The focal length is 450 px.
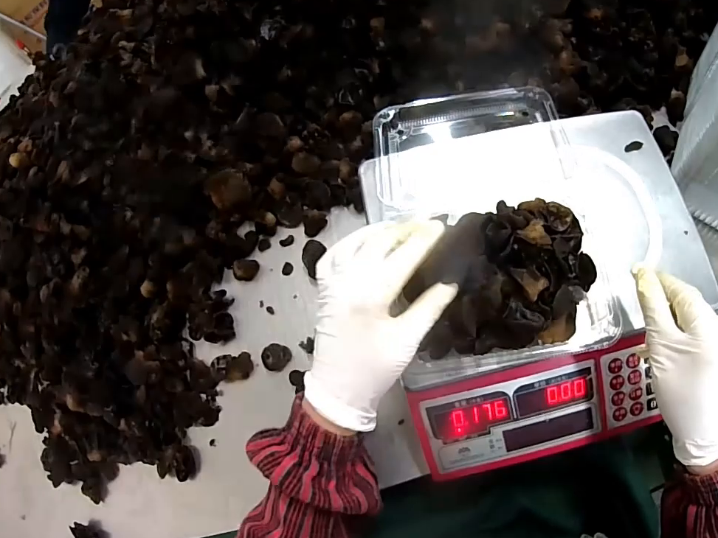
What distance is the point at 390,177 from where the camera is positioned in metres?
0.408

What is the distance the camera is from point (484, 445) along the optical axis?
375mm

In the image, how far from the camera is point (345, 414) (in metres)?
0.278

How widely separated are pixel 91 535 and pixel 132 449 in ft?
0.664

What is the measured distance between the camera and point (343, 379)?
27.7 cm

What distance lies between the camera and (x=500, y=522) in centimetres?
42.4

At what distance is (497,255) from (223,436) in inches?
14.77

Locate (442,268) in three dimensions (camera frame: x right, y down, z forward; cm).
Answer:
(6.0, 0.0, 32.2)

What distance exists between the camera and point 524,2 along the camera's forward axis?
438mm

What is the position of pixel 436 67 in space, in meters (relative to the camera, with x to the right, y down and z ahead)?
(0.084, -0.247, 0.509)

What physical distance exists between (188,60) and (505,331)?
501 millimetres

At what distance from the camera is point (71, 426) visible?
1.697ft

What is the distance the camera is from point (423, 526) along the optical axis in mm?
446

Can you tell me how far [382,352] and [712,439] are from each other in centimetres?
23.1

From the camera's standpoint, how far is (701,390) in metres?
0.214

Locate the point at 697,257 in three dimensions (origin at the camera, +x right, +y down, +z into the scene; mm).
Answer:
(298, -17, 322)
